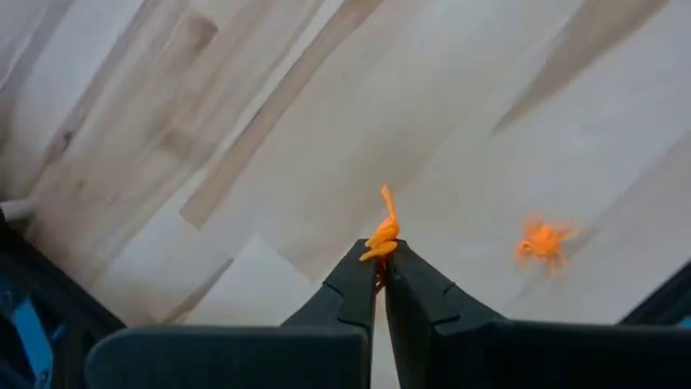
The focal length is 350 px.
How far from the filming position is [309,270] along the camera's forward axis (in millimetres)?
203

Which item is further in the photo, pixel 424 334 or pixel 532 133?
pixel 532 133

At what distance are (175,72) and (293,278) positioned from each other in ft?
0.438

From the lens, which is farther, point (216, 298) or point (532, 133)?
point (216, 298)

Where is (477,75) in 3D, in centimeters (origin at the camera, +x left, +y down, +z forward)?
(-6.6, -6.2, 17.8)

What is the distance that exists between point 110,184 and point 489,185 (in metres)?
0.218

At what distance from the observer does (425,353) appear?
0.210 feet

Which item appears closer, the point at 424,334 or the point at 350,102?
the point at 424,334

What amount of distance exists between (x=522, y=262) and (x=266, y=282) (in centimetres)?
14.5

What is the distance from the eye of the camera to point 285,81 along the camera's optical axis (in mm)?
188

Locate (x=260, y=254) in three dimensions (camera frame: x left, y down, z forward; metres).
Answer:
(0.051, 0.033, 0.204)

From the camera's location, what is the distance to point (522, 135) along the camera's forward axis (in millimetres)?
180

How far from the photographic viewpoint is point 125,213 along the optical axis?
0.687 ft

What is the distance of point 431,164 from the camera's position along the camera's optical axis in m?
0.187

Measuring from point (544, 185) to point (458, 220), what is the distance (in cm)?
4.8

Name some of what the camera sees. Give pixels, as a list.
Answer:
- small orange decoration [383, 235]

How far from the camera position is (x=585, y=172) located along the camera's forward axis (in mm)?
179

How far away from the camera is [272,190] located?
19.8 cm
